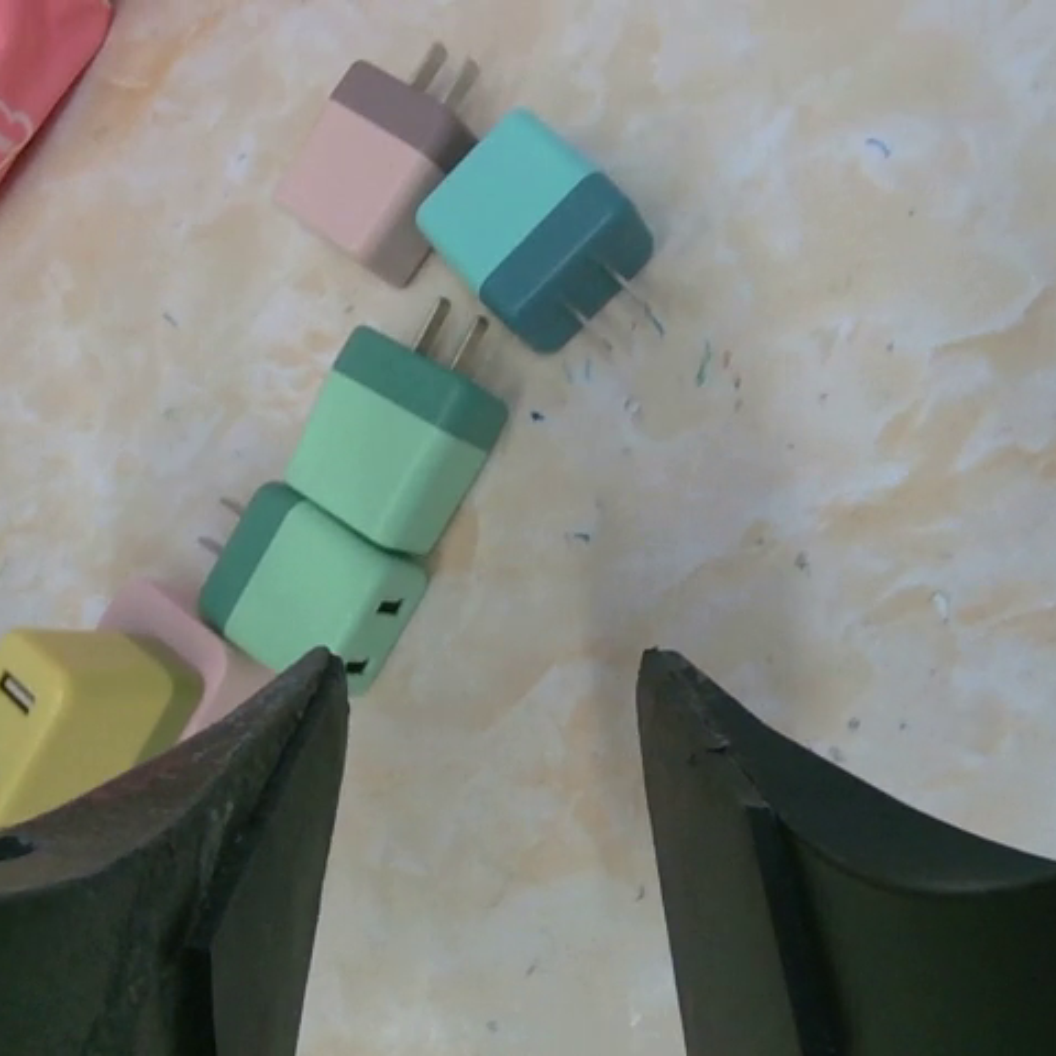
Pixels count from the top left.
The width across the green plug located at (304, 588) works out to 5.0 cm.
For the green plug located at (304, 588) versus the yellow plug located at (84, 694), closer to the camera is the yellow plug.
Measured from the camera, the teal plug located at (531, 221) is 22.5 cm away.
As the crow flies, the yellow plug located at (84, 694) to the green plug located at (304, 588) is 5.5 cm.
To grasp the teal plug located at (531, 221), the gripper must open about 5.1 cm.
